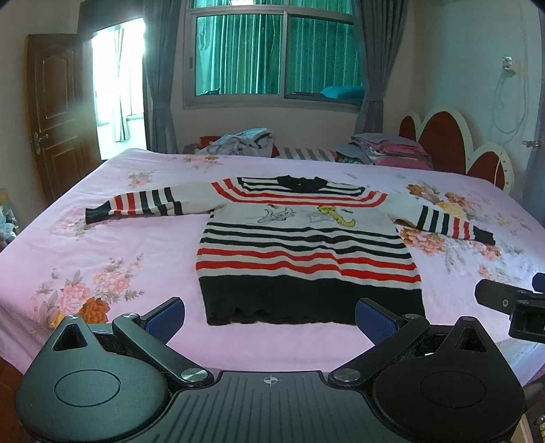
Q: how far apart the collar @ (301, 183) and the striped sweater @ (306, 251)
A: As the crow flies, the collar @ (301, 183) to the striped sweater @ (306, 251) is 34.1 cm.
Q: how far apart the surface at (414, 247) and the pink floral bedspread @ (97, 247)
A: As the crow flies, the surface at (414, 247) to the pink floral bedspread @ (97, 247) is 68.9 cm.
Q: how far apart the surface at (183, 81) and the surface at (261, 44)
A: As the crow flies, the surface at (183, 81) to the surface at (261, 44) is 154.0 cm.
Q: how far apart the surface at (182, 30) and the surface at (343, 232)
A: As the crow flies, the surface at (182, 30) to the surface at (343, 232) is 228.0 cm.
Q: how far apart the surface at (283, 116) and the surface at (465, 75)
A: As the crow flies, the surface at (283, 116) to the surface at (465, 75) is 157.5 cm.
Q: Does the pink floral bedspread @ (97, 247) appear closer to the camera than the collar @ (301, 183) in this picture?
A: yep
